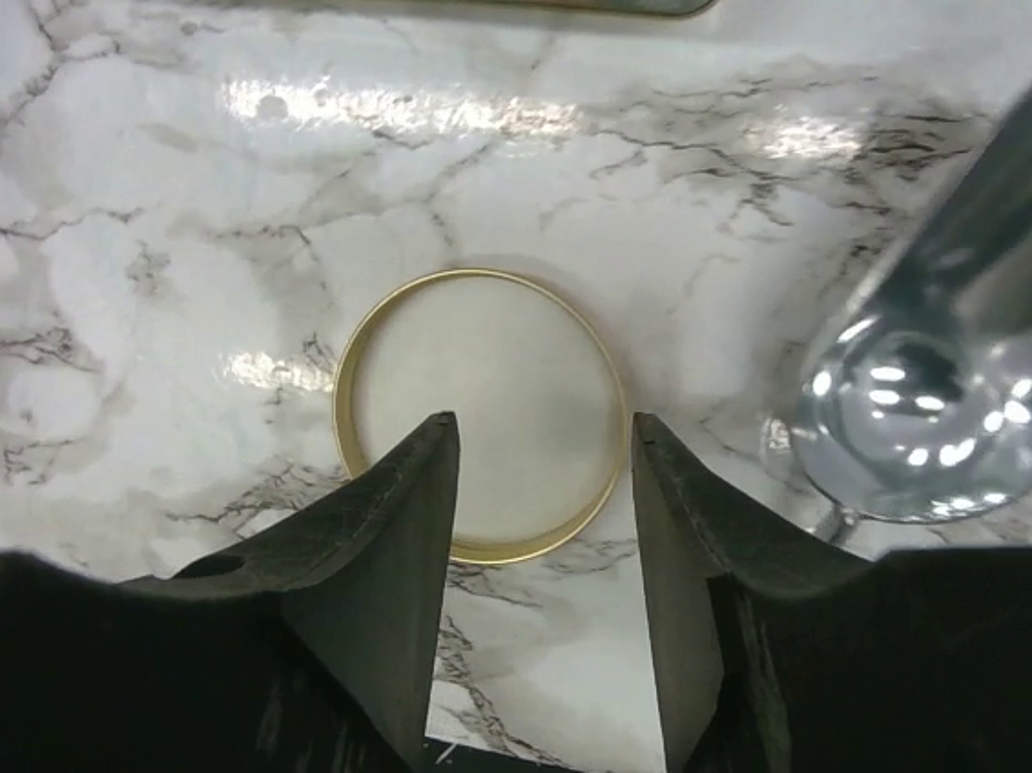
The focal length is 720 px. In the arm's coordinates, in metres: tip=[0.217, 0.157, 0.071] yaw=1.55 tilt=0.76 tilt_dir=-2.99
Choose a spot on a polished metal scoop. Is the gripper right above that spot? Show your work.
Polished metal scoop: pixel (992, 343)
Spot straight below the gripper: (585, 383)
Gap right in the image ≈ 0.090 m
Gap up in the image ≈ 0.018 m
Image right, in the arm's axes = (cos(yaw), sin(yaw)) = (cos(1.55), sin(1.55)) = (0.021, 1.000)
Image up, in the arm's axes = (-sin(yaw), cos(yaw)) = (-1.000, 0.021)
Move = gap right × image right + gap up × image up = 0.090 × (0.021, 1.000) + 0.018 × (-1.000, 0.021) = (-0.016, 0.090) m
New position = tip + move = (0.217, 0.157) + (-0.016, 0.090) = (0.201, 0.247) m
Distance to move = √((-0.016)² + 0.090²) = 0.091 m
Lined up (within 0.02 m)? 0.091 ≥ 0.02, so no
